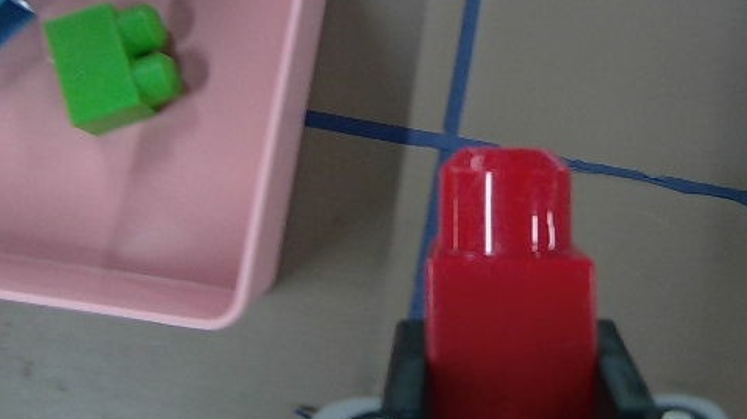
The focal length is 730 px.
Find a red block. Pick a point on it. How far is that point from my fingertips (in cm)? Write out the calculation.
Where the fingertips would meet: pixel (505, 365), depth ≈ 16.0 cm
Red block: pixel (513, 318), depth ≈ 13.3 cm
Ahead = object depth - fingertip depth = 13.3 - 16.0 = -2.7 cm
Right of the fingertips ≈ -0.1 cm
Down from the fingertips ≈ -1.8 cm
Straight-line distance = √(ahead² + right² + down²) = √((-2.7)² + (-0.1)² + (-1.8)²) = 3.2 cm
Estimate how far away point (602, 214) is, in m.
0.43
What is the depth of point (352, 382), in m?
0.40
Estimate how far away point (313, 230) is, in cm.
42.1
